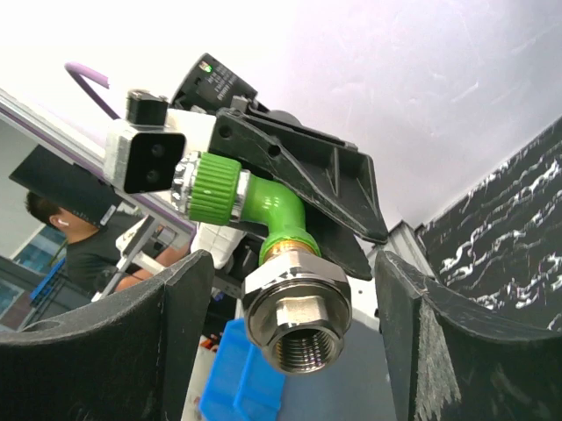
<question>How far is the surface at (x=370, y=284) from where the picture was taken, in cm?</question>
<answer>approximately 52.8 centimetres</answer>
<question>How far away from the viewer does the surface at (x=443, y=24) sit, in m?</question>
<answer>approximately 0.634 metres</answer>
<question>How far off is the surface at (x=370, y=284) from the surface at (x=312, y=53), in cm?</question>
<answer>approximately 40.7 centimetres</answer>
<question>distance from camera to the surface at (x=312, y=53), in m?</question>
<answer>approximately 0.662 metres</answer>
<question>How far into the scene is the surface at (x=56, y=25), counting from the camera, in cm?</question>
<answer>approximately 64.6 centimetres</answer>
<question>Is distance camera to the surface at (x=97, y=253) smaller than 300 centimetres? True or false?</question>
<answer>true</answer>
